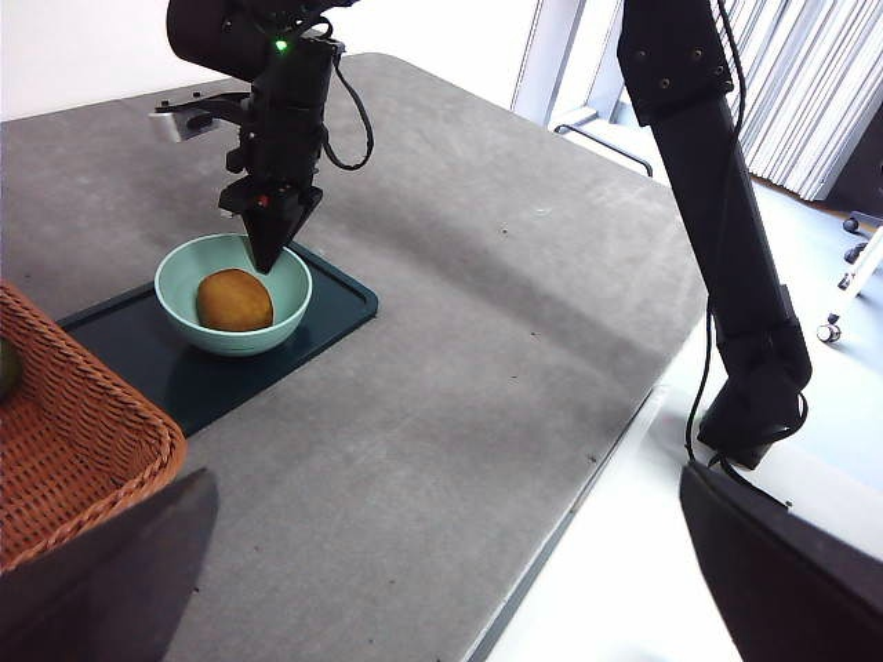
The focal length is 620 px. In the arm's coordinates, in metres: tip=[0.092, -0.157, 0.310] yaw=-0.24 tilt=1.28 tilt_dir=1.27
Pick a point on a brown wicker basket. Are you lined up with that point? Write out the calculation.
Brown wicker basket: pixel (87, 448)
Where the gripper would land if it went straight down: below the image
Error right in the image ≈ -0.203 m
Error up in the image ≈ 0.210 m
Image right, in the arm's axes = (cos(yaw), sin(yaw)) = (cos(-0.24), sin(-0.24)) = (0.971, -0.238)
Image up, in the arm's axes = (-sin(yaw), cos(yaw)) = (0.238, 0.971)
Move = error right × image right + error up × image up = -0.203 × (0.971, -0.238) + 0.210 × (0.238, 0.971) = (-0.147, 0.252) m
Target = tip + move = (0.092, -0.157) + (-0.147, 0.252) = (-0.055, 0.095) m
Distance to move = √((-0.147)² + 0.252²) = 0.292 m
Lined up (within 0.02 m)? 0.292 ≥ 0.02, so no
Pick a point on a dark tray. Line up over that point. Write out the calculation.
Dark tray: pixel (197, 385)
Where the gripper would land if it went straight down: below the image
Error right in the image ≈ -0.158 m
Error up in the image ≈ 0.297 m
Image right, in the arm's axes = (cos(yaw), sin(yaw)) = (cos(-0.24), sin(-0.24)) = (0.971, -0.238)
Image up, in the arm's axes = (-sin(yaw), cos(yaw)) = (0.238, 0.971)
Move = error right × image right + error up × image up = -0.158 × (0.971, -0.238) + 0.297 × (0.238, 0.971) = (-0.083, 0.326) m
Target = tip + move = (0.092, -0.157) + (-0.083, 0.326) = (0.009, 0.169) m
Distance to move = √((-0.083)² + 0.326²) = 0.336 m
Lined up before the move (within 0.02 m)? 0.336 ≥ 0.02, so no
